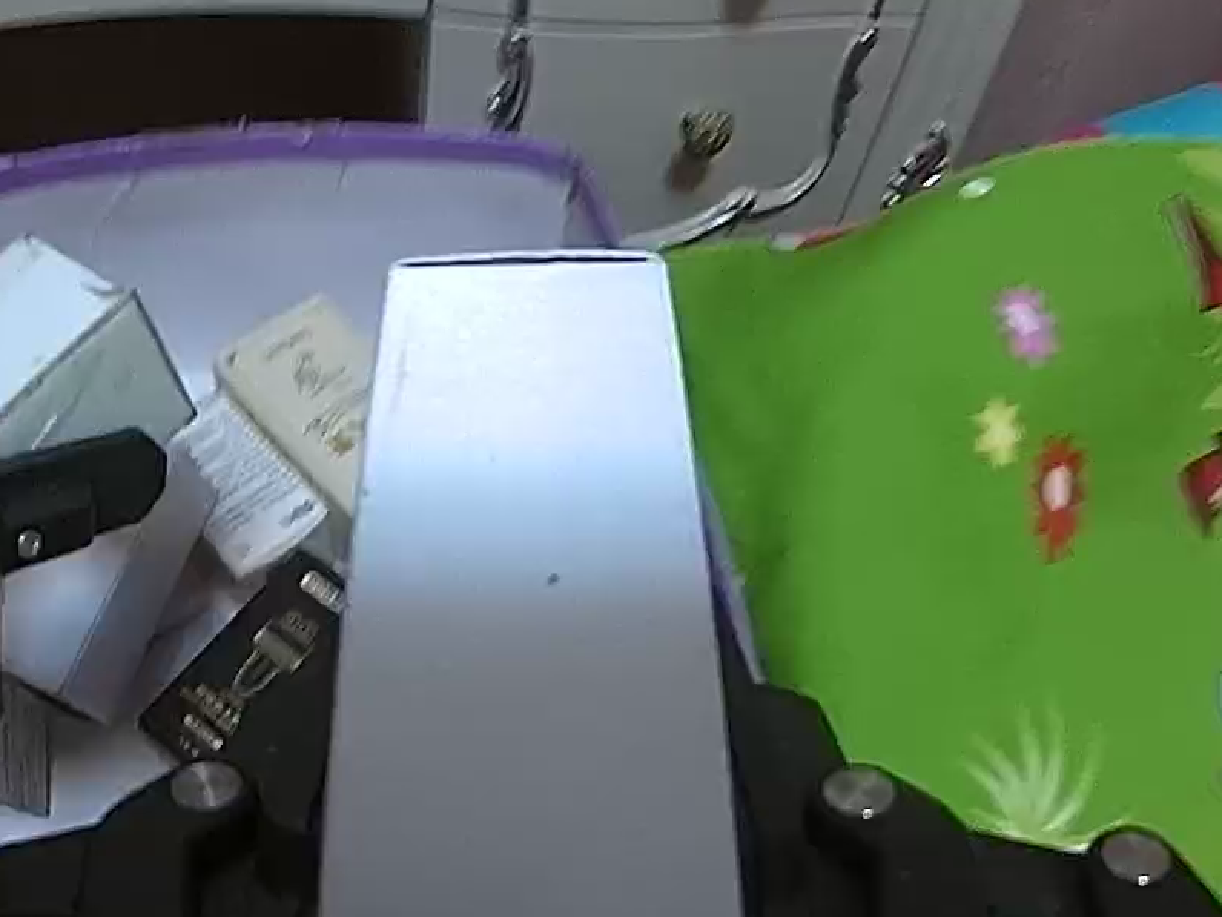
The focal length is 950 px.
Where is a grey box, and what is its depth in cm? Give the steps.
Location: (531, 573)
Endpoints: (345, 619), (715, 610)
Span in pixels = √((715 − 345)² + (619 − 610)²) = 370 px
Physical span ≈ 3.5 cm
Distance from the camera = focal length × physical span / span in pixels = 950 × 3.5 / 370 = 9.0 cm
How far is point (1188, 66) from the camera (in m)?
0.540
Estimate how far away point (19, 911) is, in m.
0.062
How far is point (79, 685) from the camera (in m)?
0.233
